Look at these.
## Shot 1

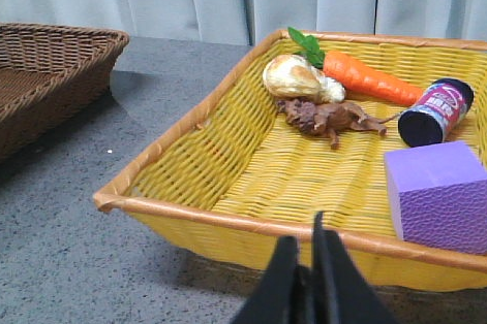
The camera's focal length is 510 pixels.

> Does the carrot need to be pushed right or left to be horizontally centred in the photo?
left
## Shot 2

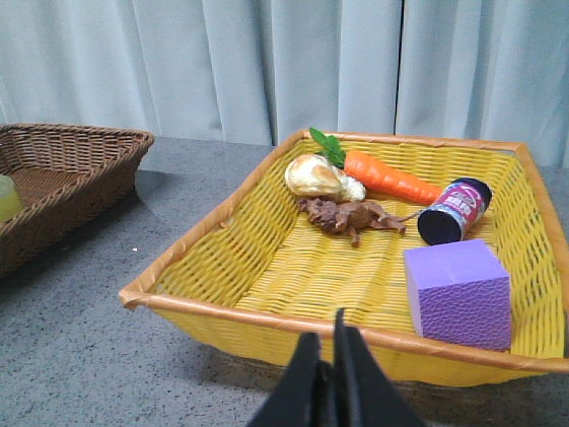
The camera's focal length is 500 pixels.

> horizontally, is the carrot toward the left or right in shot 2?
right
